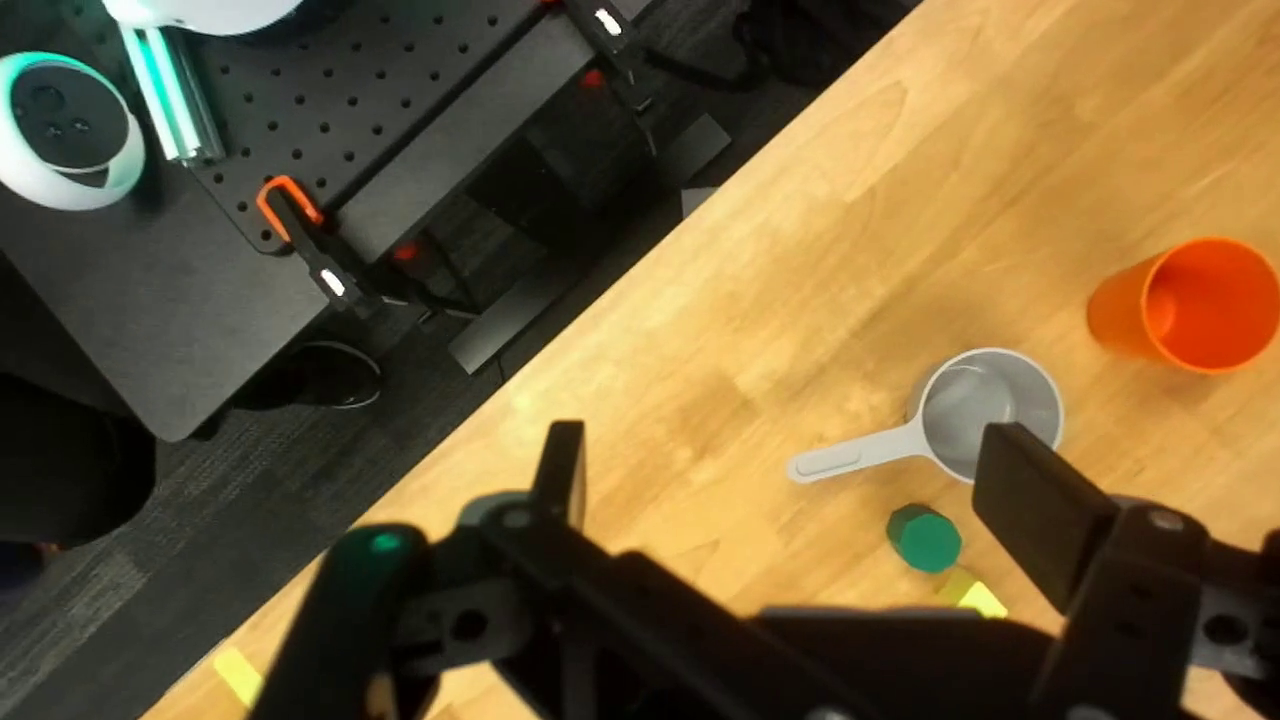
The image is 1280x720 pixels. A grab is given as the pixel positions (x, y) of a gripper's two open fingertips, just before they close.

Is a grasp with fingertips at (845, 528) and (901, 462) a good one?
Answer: No

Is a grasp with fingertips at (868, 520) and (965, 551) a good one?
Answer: Yes

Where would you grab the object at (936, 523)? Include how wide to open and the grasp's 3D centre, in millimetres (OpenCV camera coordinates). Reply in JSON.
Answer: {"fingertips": [[888, 565], [946, 500]], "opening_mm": 59, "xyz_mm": [186, 115, 497]}

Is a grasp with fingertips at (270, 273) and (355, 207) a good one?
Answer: Yes

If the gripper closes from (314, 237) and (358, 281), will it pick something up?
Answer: No

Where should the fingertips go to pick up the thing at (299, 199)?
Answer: [[291, 269], [353, 208]]

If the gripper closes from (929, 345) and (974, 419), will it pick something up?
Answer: No

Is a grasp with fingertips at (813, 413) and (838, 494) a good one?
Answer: Yes

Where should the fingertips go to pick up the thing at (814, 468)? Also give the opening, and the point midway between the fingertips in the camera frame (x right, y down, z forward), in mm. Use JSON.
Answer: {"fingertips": [[857, 411], [896, 468]], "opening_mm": 46, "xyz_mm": [156, 51, 488]}

